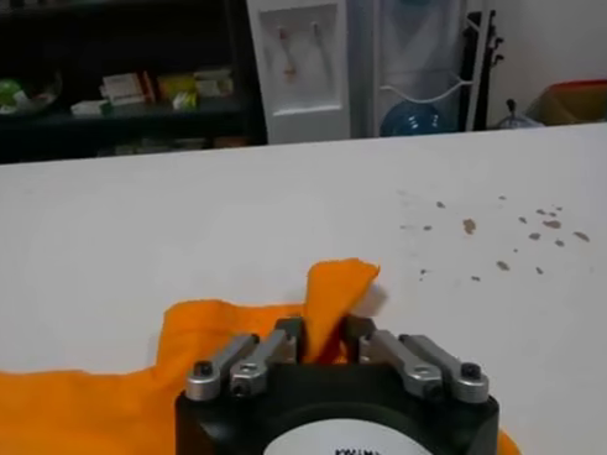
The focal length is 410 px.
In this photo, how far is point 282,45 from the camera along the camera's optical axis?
50.66 inches

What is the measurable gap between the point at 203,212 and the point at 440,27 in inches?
61.94

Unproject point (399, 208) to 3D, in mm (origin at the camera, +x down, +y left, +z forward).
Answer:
(-15, -75, 313)

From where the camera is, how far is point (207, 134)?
70.39 inches

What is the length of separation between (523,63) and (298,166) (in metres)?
1.627

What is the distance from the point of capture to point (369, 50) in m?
1.614

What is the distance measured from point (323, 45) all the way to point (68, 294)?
121.2 cm

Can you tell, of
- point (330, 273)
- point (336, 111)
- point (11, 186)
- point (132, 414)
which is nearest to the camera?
point (132, 414)

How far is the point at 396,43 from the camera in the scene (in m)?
1.606

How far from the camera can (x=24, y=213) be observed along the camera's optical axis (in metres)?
0.368

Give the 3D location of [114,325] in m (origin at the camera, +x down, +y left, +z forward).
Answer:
(0.060, 0.116, 0.246)

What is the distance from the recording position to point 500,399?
18.5 centimetres

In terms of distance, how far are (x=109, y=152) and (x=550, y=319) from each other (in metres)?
1.918

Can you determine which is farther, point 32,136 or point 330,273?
point 32,136

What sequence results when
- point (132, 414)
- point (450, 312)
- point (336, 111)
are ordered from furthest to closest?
point (336, 111)
point (450, 312)
point (132, 414)

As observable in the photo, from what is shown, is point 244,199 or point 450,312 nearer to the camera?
point 450,312

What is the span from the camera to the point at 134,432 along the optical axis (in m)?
0.189

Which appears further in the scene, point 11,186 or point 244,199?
point 11,186

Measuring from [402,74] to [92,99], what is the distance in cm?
133.6

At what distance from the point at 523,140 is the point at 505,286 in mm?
202

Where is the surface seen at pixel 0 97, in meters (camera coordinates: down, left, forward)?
(-0.495, 1.152, 1.529)

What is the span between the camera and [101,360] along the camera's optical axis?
22.6 cm

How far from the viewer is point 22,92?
1527 mm
